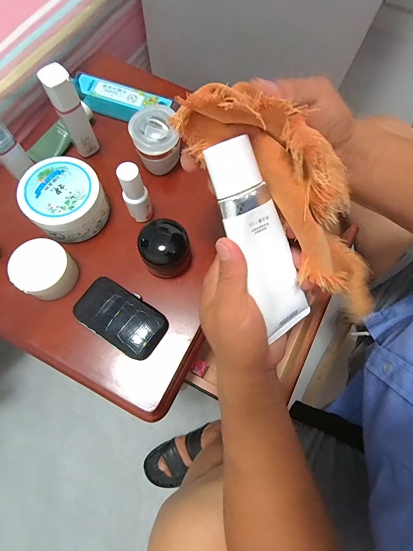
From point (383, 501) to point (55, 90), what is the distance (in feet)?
1.76

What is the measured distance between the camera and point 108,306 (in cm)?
36.8

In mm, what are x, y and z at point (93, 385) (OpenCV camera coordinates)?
(-134, 130, 367)

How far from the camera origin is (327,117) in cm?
24.8

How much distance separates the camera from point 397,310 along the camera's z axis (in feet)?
1.58

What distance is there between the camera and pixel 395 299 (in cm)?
50.9

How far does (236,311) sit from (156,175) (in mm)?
291

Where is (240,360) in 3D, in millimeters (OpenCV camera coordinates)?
(27, 67, 245)

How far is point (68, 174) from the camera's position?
383mm

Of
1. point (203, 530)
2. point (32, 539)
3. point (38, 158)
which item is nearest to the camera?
point (203, 530)

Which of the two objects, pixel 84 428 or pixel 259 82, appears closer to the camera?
pixel 259 82

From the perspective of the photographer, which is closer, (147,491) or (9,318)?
(9,318)

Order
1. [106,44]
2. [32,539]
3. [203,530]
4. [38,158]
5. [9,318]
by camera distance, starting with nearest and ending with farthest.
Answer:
1. [203,530]
2. [9,318]
3. [38,158]
4. [106,44]
5. [32,539]

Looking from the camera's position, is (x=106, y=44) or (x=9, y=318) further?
(x=106, y=44)

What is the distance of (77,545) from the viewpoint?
70.0 cm

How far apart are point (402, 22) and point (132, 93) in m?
1.37

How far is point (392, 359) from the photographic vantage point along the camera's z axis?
0.34 metres

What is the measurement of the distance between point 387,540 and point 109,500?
69.4cm

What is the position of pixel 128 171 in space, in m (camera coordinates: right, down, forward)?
(-0.087, -0.116, 0.346)

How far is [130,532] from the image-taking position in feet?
2.34

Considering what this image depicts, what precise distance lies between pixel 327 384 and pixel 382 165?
61.5 cm

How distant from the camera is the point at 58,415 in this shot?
782mm

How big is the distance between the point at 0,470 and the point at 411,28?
199.8 cm
